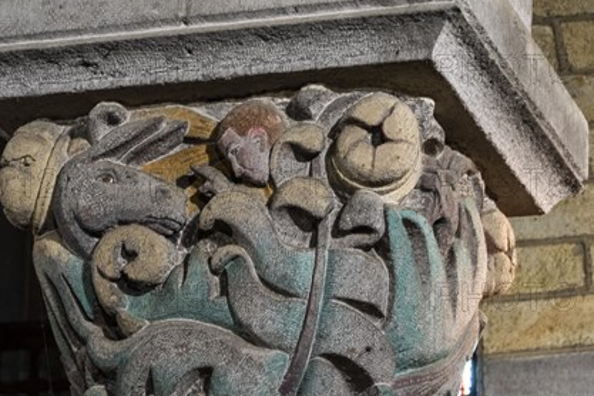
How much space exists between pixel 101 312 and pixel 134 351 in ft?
0.34

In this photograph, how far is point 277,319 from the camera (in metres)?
3.14

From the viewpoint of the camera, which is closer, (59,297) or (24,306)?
(59,297)

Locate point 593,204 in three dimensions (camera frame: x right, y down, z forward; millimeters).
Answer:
(638, 14, 6051)

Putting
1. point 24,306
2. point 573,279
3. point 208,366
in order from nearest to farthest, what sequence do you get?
point 208,366 < point 573,279 < point 24,306

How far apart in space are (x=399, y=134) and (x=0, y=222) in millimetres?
8024

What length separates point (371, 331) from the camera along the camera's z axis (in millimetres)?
3160

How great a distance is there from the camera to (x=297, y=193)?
126 inches

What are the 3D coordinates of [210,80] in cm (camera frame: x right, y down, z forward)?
(-10, -14, 334)

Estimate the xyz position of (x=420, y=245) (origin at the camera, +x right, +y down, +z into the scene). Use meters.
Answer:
(0.14, 0.06, 3.26)

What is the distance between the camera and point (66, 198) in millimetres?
3331

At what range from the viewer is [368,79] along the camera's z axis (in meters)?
3.31

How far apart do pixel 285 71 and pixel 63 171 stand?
30 cm

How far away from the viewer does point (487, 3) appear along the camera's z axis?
10.8ft

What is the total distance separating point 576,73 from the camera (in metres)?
6.19

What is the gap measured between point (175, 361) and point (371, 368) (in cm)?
22

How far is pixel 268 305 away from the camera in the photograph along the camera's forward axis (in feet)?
10.3

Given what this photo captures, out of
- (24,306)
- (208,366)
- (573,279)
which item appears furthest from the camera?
(24,306)

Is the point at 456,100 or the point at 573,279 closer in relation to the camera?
the point at 456,100

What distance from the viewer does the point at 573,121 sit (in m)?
3.84

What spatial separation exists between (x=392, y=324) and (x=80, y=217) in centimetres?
40

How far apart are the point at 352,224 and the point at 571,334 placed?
280 cm
